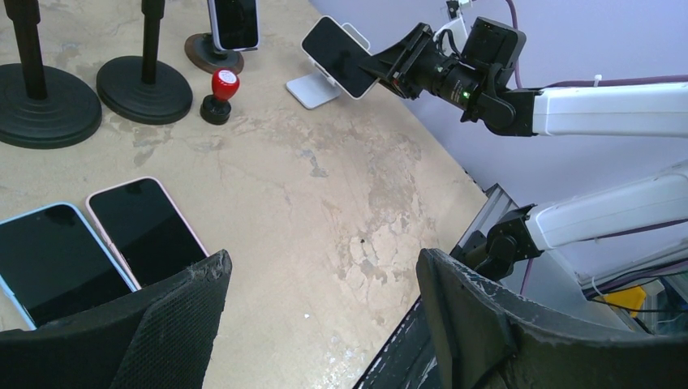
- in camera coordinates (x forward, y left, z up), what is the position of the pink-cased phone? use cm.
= (34.5, 25.2, -2.5)
